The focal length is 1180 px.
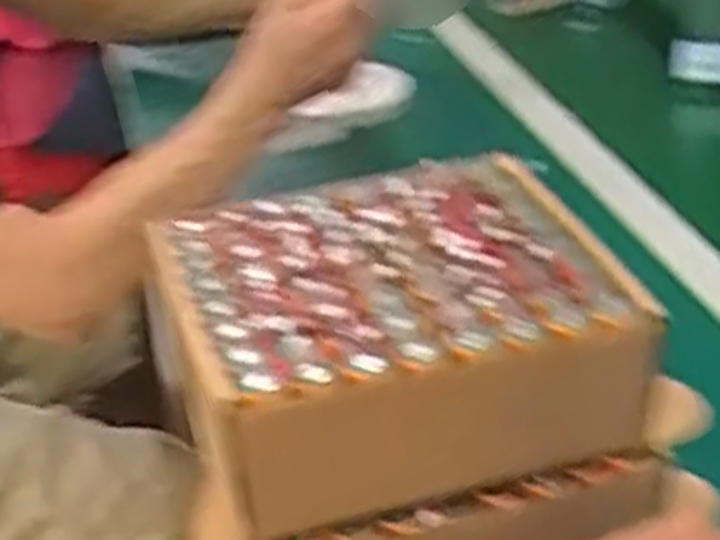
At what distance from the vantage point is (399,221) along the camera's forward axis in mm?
581

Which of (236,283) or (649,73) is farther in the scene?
(649,73)

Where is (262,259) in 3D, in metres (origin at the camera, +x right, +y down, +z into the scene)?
(-0.045, -0.005, 0.556)

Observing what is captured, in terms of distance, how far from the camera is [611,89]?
54.69 inches

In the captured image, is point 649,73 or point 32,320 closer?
point 32,320

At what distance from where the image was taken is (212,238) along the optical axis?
604 millimetres

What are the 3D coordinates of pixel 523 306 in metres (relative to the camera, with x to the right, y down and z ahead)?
(0.072, 0.016, 0.515)

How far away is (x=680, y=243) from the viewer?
137.1cm

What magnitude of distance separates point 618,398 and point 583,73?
915 millimetres

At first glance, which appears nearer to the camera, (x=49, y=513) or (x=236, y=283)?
(x=236, y=283)

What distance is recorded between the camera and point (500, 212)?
0.568 m

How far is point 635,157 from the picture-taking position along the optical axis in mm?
1435

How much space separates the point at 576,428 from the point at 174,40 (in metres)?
0.837

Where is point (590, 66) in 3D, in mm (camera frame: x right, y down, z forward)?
(267, -234, 1366)

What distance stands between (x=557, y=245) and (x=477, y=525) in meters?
0.143

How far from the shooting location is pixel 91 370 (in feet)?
4.135

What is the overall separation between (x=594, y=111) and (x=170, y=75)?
0.492m

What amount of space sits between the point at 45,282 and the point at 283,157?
0.877 feet

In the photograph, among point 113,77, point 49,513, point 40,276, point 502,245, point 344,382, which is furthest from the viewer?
point 113,77

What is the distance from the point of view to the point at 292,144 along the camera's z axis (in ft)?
3.384

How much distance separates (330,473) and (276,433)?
36 mm

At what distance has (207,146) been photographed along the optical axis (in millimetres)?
927

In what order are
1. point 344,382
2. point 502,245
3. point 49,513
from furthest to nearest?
point 49,513
point 502,245
point 344,382
